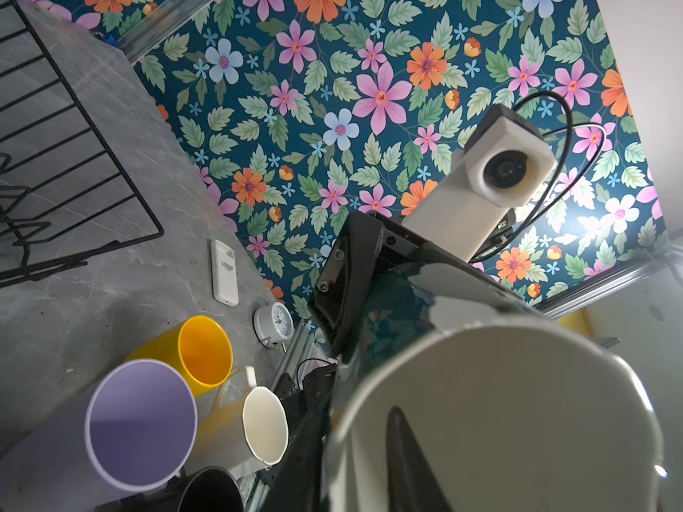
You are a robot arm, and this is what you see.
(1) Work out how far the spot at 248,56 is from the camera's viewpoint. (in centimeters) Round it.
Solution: 70 centimeters
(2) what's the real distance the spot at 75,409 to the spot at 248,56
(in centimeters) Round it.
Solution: 72 centimeters
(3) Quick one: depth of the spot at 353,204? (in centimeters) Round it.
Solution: 76 centimeters
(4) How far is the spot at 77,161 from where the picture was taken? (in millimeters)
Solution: 439 millimeters
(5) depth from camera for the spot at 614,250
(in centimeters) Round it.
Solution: 72 centimeters
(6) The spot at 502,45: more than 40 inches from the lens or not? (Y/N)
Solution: N
